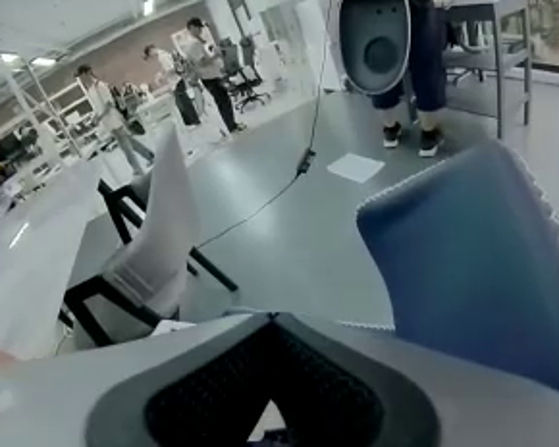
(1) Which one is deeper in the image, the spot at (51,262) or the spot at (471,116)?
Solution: spot at (471,116)
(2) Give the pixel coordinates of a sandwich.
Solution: not found
